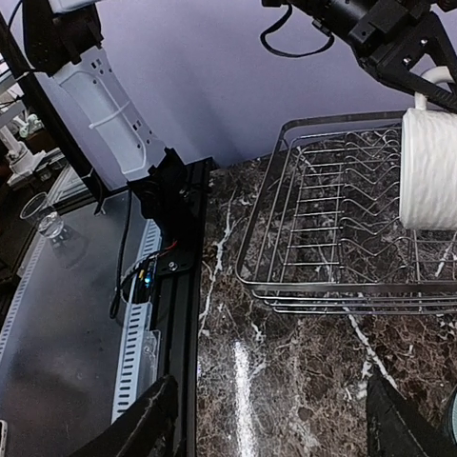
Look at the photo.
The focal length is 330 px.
Q: how far are the fingertips from the rack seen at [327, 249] in millimetres? Just the number. 370
Q: how far are the fingertips from the mug in millimetres? Just the number. 185
